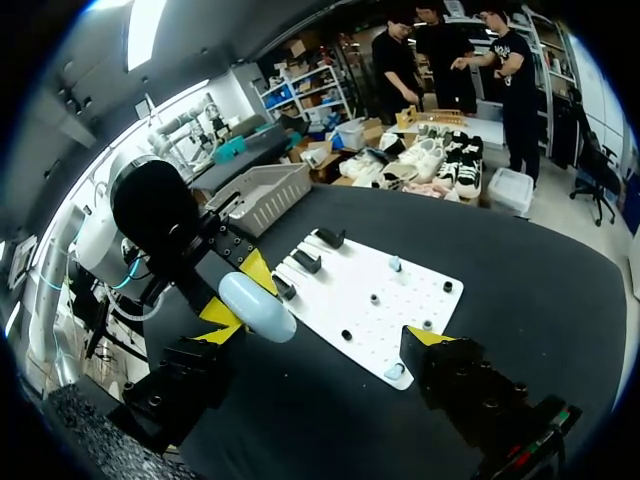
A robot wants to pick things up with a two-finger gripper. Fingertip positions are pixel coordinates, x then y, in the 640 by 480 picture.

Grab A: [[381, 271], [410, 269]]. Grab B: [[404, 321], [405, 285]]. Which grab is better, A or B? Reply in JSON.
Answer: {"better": "A", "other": "misses"}

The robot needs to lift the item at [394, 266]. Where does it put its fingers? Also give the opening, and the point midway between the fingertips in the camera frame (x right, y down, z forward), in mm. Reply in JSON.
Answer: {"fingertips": [[383, 274], [408, 269]], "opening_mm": 36, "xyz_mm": [100, 29, 282]}

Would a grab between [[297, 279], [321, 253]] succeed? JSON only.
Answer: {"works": true}

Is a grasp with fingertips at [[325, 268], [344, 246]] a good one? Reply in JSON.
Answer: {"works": false, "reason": "finger_hits_object"}

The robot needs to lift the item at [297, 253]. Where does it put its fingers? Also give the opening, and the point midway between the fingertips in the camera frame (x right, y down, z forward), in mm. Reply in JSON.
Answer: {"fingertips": [[303, 274], [315, 257]], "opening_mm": 39, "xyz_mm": [-25, 25, 355]}

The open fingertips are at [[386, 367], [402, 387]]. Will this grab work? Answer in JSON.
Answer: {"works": true}

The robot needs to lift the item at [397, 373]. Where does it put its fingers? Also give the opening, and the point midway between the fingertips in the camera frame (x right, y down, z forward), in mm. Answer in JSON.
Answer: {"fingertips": [[392, 362], [397, 391]], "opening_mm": 35, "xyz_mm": [76, 135, 189]}

